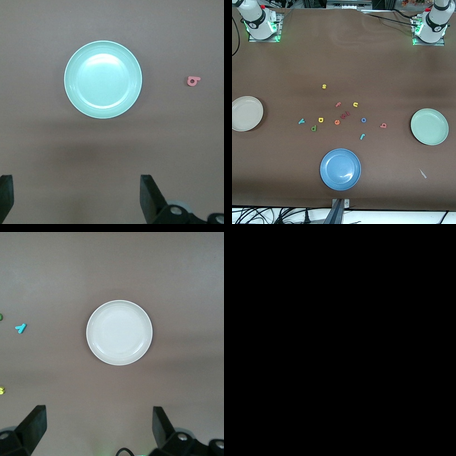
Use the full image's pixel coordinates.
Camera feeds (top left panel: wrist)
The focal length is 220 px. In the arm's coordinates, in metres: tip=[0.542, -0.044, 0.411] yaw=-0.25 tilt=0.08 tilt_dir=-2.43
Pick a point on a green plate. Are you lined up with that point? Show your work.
Green plate: at (103, 79)
Spot straight below the gripper: (93, 98)
Error right in the image ~ 0.025 m
Error up in the image ~ 0.050 m
Image right, in the arm's axes = (cos(yaw), sin(yaw)) = (cos(-0.25), sin(-0.25)) = (0.969, -0.247)
Image up, in the arm's axes = (-sin(yaw), cos(yaw)) = (0.247, 0.969)
Move = error right * image right + error up * image up = 0.025 * (0.969, -0.247) + 0.050 * (0.247, 0.969) = (0.037, 0.042) m
Goal = tip + move = (0.542, -0.044) + (0.037, 0.042) = (0.579, -0.002) m
Distance to move = sqrt(0.037**2 + 0.042**2) = 0.056 m
Lined up (within 0.02 m)? 0.056 >= 0.02, so no
